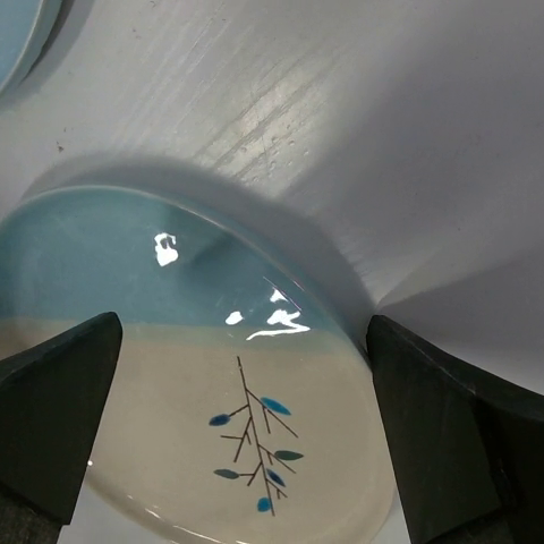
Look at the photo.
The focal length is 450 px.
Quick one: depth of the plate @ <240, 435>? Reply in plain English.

19 centimeters, roughly.

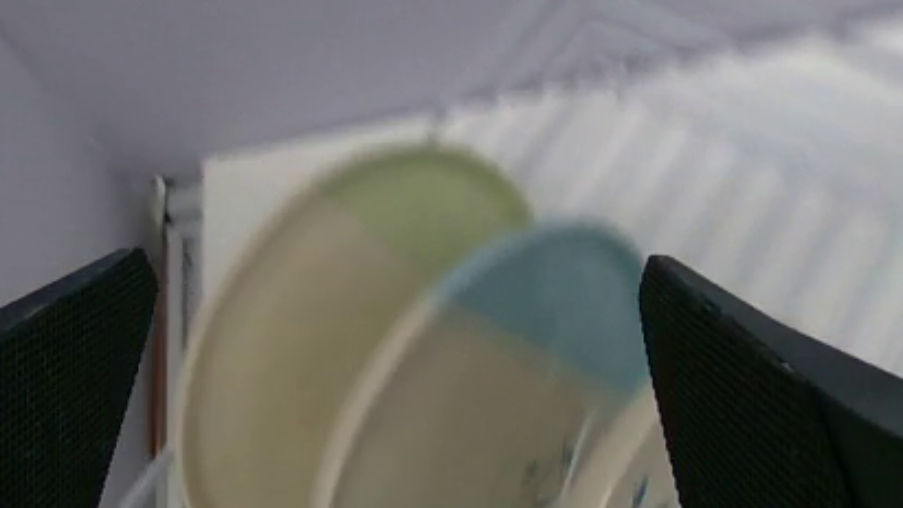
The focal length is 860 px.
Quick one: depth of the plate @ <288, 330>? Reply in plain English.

36 centimeters, roughly.

